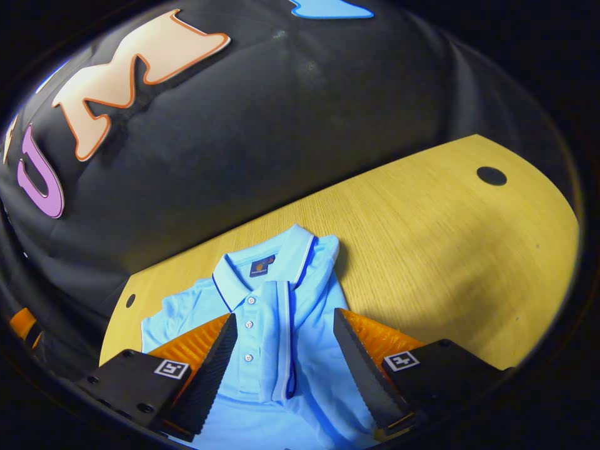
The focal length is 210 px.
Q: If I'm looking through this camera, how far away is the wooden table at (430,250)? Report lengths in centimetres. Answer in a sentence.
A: The camera sees the wooden table at (430,250) at a depth of 17.8 centimetres.
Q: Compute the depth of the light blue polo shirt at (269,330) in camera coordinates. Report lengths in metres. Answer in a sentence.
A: Measured from the camera, the light blue polo shirt at (269,330) is 0.161 metres away.
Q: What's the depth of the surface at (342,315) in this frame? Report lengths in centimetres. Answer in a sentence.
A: Looking through the camera, the surface at (342,315) is about 13.2 centimetres away.
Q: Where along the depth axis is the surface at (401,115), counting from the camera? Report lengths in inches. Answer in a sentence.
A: Looking through the camera, the surface at (401,115) is about 10.5 inches away.
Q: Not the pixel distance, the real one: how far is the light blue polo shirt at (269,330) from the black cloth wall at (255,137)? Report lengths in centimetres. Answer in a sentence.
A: The distance of the light blue polo shirt at (269,330) from the black cloth wall at (255,137) is about 28.1 centimetres.
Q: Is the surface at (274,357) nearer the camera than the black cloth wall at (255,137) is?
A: yes
